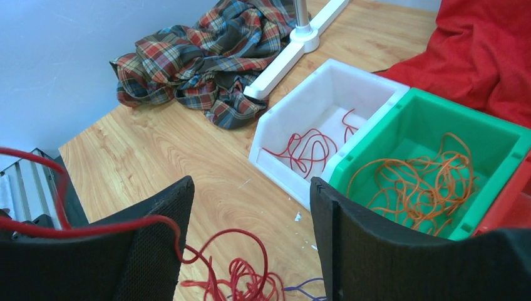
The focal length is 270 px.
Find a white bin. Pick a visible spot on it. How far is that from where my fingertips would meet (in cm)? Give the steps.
Where the fingertips would meet: at (252, 184), depth ≈ 14.9 cm
White bin: at (340, 89), depth ≈ 39.6 cm
Forward = object depth - fingertip depth = 39.6 - 14.9 = 24.7 cm
Right of the fingertips ≈ 12.0 cm
Down from the fingertips ≈ -10.7 cm
Straight-line distance = sqrt(forward^2 + right^2 + down^2) = sqrt(24.7^2 + 12.0^2 + (-10.7)^2) = 29.5 cm
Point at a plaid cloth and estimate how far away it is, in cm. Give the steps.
Location: (192, 65)
Opposite edges: (111, 64), (268, 64)
Apparent size = 268 - 111 = 157 px
Physical size ≈ 29.8 cm
Distance = focal length * physical size / apparent size = 270 * 29.8 / 157 = 51.2 cm
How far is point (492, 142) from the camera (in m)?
0.270
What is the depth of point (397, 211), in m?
0.301
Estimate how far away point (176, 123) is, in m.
0.508
